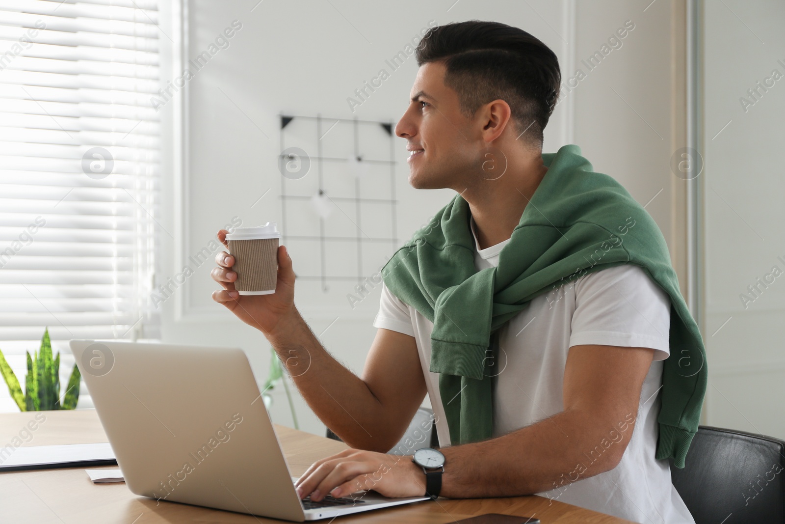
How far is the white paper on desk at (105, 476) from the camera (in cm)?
105.3
